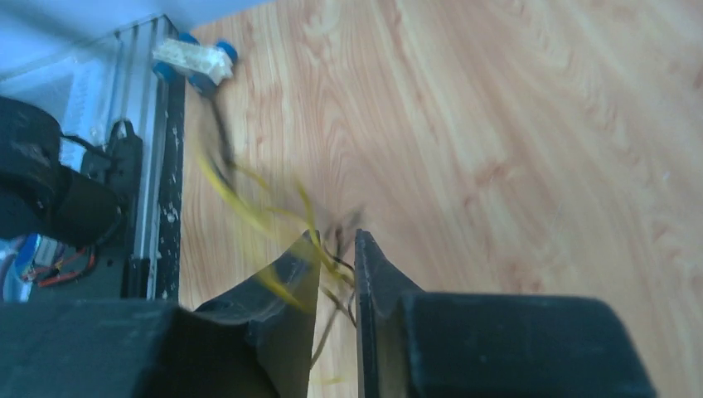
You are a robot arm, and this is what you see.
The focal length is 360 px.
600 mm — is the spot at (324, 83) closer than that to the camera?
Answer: yes
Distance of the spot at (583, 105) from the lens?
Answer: 295 mm
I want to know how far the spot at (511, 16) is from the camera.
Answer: 353 mm
